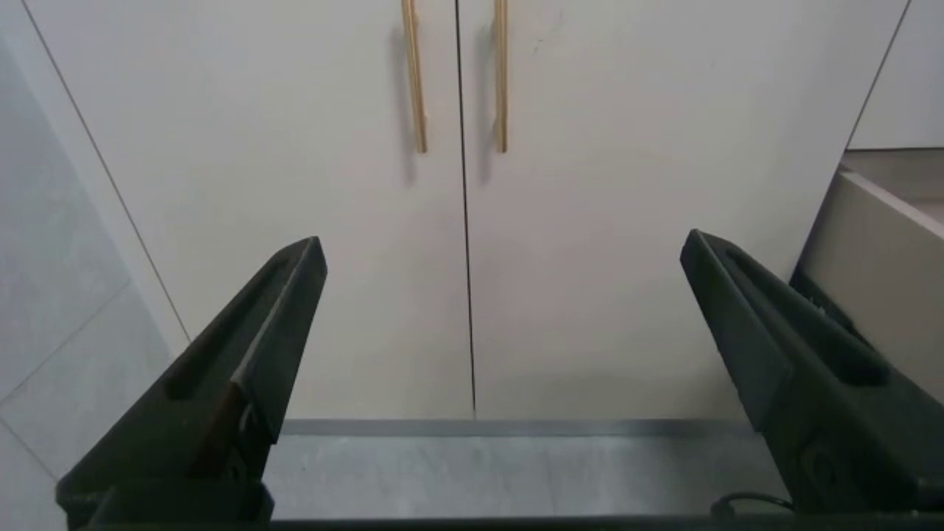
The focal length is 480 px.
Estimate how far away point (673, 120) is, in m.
0.501
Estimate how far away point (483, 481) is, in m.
0.804
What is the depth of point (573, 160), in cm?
52.8
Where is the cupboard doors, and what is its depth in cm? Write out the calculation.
Position in the image: (620, 221)
Edge pixels: (469, 209), (817, 209)
Size in the image = 817 - 469 = 348 px
Real size: about 40.7 cm
Distance = focal length * real size / size in the image = 480 * 40.7 / 348 = 56.1 cm
